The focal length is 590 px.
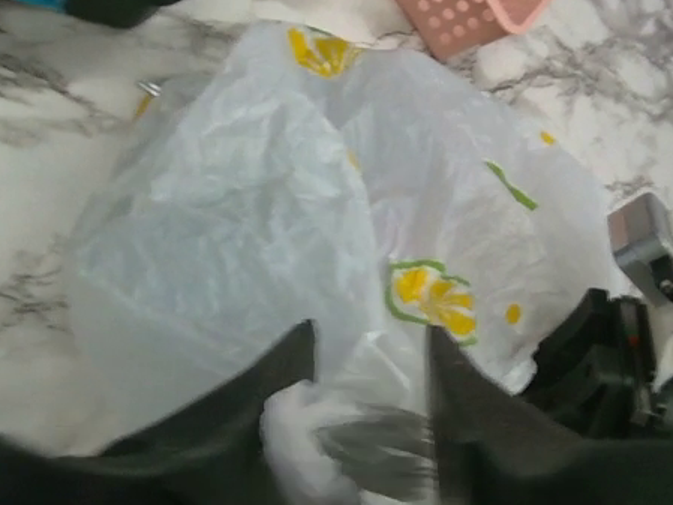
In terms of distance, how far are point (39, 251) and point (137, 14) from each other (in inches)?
5.19

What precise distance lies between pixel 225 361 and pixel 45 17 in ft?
0.737

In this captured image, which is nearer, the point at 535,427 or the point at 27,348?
the point at 535,427

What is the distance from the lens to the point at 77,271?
21.8 cm

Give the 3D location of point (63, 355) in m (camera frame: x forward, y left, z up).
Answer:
(0.306, 0.136, -0.052)

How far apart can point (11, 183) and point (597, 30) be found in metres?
0.579

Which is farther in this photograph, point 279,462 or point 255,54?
point 255,54

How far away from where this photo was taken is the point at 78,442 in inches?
11.95

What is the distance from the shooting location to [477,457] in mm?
70

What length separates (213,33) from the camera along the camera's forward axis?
0.371 meters

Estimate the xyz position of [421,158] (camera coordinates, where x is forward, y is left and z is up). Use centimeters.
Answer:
(30.2, -4.5, 4.9)

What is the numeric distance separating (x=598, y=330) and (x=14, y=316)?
289 mm

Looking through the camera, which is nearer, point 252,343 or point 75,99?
point 252,343

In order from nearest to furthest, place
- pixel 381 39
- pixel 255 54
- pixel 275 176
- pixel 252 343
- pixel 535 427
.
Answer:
pixel 535 427 < pixel 252 343 < pixel 275 176 < pixel 255 54 < pixel 381 39

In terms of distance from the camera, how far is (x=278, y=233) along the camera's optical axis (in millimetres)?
217

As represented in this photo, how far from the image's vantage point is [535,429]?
3.24 inches

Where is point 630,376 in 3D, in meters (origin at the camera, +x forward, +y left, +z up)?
(0.250, -0.132, -0.056)

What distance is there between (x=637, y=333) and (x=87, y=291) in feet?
0.786

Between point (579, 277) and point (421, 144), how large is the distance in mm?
124

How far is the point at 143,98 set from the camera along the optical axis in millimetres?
343

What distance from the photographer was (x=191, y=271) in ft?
0.709

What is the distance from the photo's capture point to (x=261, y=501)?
9.4cm

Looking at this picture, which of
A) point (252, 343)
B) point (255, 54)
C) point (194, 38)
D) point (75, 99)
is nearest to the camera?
point (252, 343)
